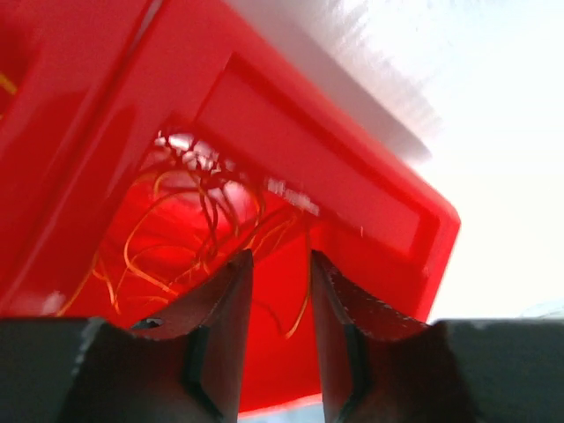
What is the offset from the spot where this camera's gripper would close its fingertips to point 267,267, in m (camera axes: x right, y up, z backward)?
(-0.007, -0.008, -0.027)

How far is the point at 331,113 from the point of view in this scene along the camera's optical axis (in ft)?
0.289

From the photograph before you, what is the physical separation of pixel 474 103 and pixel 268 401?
14.3 centimetres

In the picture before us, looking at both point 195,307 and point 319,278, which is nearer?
point 195,307

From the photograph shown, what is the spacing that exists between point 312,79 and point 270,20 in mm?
22

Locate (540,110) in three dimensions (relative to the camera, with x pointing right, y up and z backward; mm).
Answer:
(90, 37, -120)

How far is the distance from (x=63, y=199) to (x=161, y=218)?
0.091m

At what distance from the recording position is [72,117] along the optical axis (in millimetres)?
65

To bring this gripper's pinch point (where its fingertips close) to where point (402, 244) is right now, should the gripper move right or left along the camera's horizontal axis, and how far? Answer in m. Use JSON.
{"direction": "right", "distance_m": 0.041}

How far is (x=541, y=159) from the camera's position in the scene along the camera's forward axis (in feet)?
0.454

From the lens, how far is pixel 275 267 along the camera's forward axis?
6.81 inches

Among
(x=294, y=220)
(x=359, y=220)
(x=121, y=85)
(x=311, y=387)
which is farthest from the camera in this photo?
(x=294, y=220)

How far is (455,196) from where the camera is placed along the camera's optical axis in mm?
156

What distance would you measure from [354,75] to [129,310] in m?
0.156

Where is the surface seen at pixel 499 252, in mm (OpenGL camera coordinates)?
(123, -20, -195)

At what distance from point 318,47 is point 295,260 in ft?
0.318

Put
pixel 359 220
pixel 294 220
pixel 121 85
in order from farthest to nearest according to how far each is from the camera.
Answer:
pixel 294 220 → pixel 359 220 → pixel 121 85

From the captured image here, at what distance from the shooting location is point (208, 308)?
0.278ft

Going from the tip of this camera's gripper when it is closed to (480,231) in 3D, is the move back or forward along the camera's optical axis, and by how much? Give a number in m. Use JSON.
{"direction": "forward", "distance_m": 0.028}

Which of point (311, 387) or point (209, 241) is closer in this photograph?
point (311, 387)

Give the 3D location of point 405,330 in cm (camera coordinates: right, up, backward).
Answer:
(2.3, -2.2, -6.6)

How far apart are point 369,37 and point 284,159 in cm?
4.7

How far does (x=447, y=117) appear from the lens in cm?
12.2

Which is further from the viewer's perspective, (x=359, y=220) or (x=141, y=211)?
(x=141, y=211)

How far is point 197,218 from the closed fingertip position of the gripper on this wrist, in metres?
0.045

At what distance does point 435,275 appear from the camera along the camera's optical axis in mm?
120

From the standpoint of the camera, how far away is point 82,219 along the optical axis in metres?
0.071
